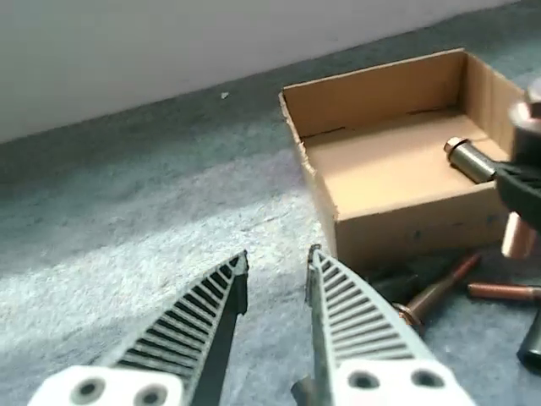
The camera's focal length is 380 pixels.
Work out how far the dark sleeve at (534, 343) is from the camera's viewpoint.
Estimated at 17.6 cm.

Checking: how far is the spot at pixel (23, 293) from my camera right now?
I'd estimate 26.6 cm.

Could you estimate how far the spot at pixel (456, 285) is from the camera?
21.6 cm.

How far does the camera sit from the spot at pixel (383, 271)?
Approximately 23.0 cm.

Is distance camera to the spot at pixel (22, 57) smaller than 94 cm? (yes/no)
yes

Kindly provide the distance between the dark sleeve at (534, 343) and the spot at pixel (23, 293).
The distance is about 30.8 cm.

